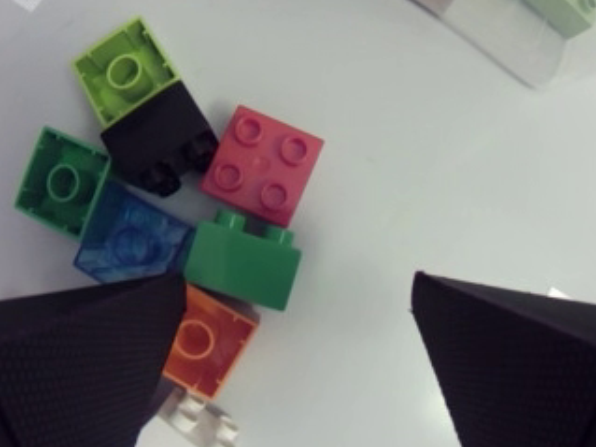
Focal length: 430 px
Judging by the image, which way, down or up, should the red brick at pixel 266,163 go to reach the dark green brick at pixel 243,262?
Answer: down
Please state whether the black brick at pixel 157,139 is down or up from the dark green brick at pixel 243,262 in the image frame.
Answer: up
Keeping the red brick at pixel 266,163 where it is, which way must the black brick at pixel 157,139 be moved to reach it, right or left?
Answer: right
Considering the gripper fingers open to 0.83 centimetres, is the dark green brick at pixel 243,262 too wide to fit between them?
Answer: Yes
